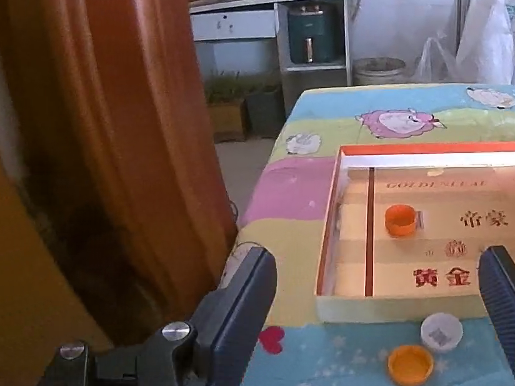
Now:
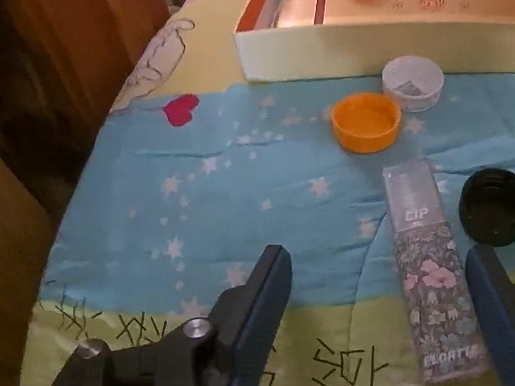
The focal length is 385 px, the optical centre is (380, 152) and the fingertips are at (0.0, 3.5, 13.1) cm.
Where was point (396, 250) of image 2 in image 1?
out of view
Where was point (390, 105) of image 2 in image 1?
[426, 355]
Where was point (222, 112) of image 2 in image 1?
[305, 346]
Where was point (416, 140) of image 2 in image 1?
[443, 375]
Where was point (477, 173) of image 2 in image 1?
out of view
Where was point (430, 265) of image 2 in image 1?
out of view
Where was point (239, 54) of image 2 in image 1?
[316, 308]
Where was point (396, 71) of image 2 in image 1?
[430, 327]
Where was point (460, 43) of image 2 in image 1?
[475, 301]
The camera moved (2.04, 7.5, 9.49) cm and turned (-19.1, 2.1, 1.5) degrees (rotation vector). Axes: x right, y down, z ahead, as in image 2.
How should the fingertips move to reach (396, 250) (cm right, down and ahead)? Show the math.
In image 1: out of view, so can't triangulate
Estimated depth ≈ 12.3 cm
Right of the camera = (x − centre x) × depth ÷ focal length = (396 − 380) × 12.3 ÷ 385 = 0.5 cm
Down from the camera = (y − centre y) × depth ÷ focal length = (250 − 152) × 12.3 ÷ 385 = 3.1 cm
From the fingertips = (right, down, depth) − fingertips = (0.5, 3.1, 12.3) − (0.0, 3.5, 13.1) = (0.5, -0.4, -0.8) cm
Would the fingertips close on that exact spot? yes
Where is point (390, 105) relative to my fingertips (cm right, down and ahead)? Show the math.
In image 1: (426, 355)
Lens distortion: too large to triangulate
Estimated depth ≈ 17.5 cm
Right of the camera = (x − centre x) × depth ÷ focal length = (390 − 380) × 17.5 ÷ 385 = 0.5 cm
Down from the camera = (y − centre y) × depth ÷ focal length = (105 − 152) × 17.5 ÷ 385 = -2.1 cm
From the fingertips = (right, down, depth) − fingertips = (0.5, -2.1, 17.5) − (0.0, 3.5, 13.1) = (0.5, -5.6, 4.4) cm
Would the fingertips close on that exact spot? no
